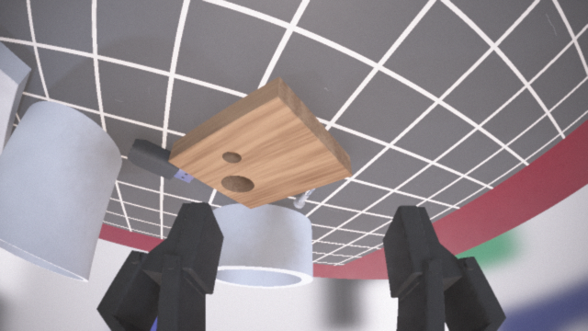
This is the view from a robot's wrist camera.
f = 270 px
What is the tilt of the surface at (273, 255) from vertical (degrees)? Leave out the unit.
0
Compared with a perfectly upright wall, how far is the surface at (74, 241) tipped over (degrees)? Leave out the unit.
0
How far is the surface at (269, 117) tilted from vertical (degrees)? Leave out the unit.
90
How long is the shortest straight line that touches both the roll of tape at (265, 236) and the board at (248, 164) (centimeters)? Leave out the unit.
1.7
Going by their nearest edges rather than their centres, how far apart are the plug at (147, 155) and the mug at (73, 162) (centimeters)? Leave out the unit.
1.1
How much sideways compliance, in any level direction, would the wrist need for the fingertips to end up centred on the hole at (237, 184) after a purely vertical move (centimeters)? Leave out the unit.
4.6
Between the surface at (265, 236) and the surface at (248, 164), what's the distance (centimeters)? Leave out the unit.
7.2
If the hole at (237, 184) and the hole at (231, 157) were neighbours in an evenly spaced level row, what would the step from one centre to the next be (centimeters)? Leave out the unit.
2.6
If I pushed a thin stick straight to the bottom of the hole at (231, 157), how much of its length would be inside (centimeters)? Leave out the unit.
0.6
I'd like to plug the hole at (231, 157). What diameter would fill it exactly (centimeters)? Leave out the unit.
1.0
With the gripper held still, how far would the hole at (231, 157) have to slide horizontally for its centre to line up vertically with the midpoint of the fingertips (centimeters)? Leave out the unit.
3.4
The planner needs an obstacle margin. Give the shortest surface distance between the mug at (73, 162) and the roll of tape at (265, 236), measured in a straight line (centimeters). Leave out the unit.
8.1
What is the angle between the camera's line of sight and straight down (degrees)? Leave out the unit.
55
